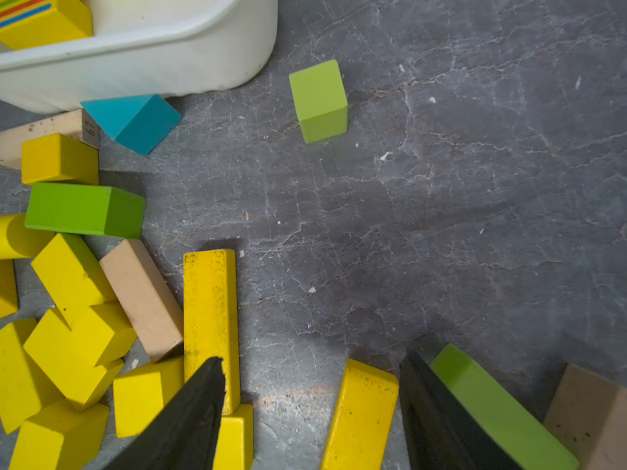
**Question:** What's the approach-axis offset to the matte green brick at (318, 92) from the fingertips? Roughly is fine. Tell me briefly.
**Answer:** Approx. 4 in.

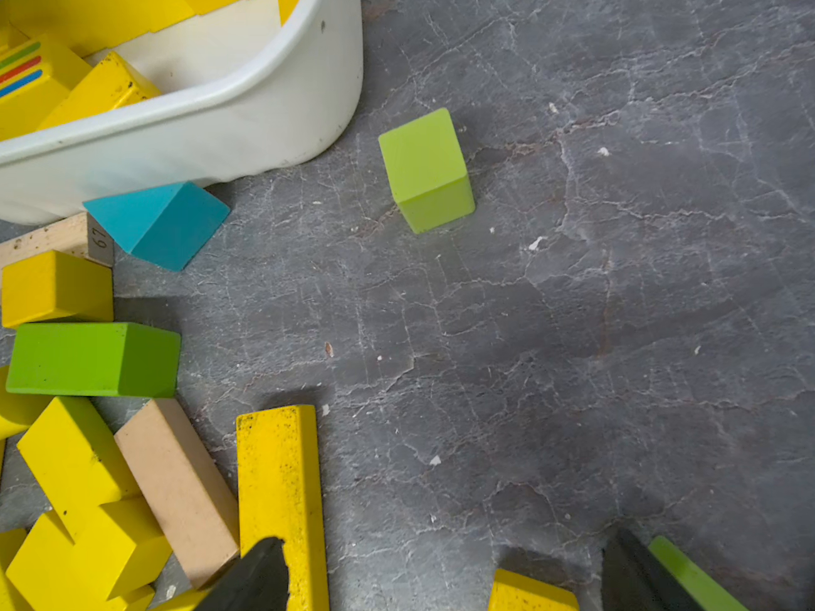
**Question:** What's the approach-axis offset to the green cube at (421, 150) from the fingertips? Roughly is fine. Tell me briefly.
**Answer:** Approx. 5 in.

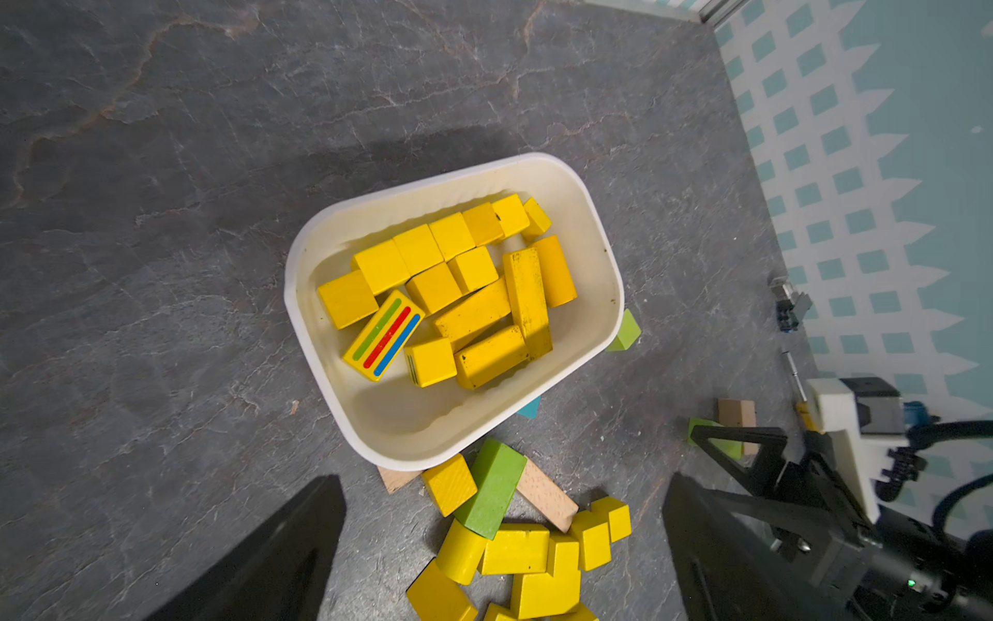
**Question:** What's the approach-axis offset to the small bright yellow wooden block at (380, 264) from the fingertips? Roughly is fine. Tell me briefly.
**Answer:** Approx. 7 in.

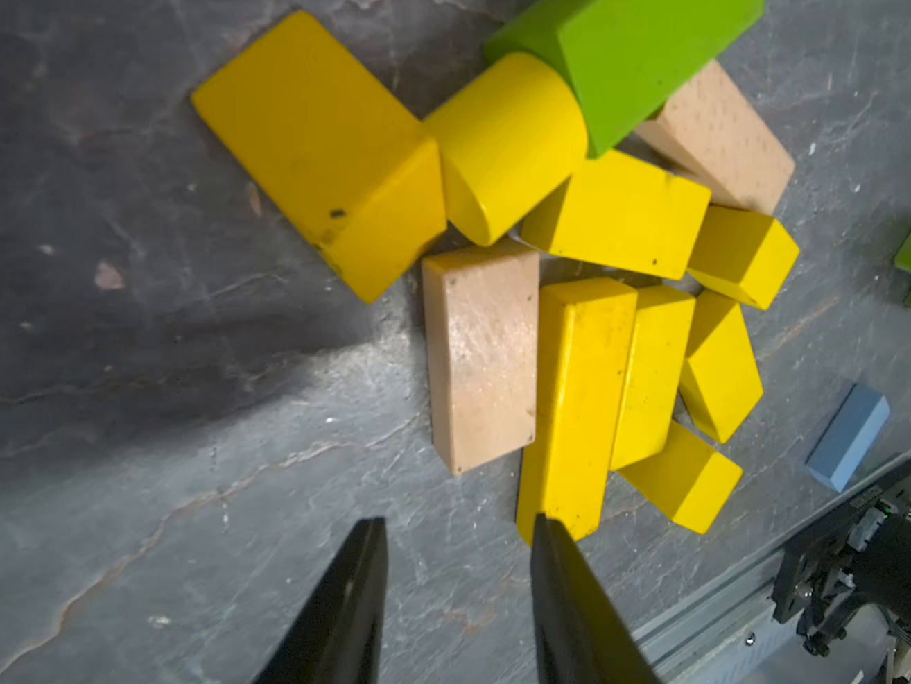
**Question:** What's the approach-axis offset to the tan block at (709, 132) from the fingertips? Roughly is fine. Tell me briefly.
**Answer:** Approx. 3 in.

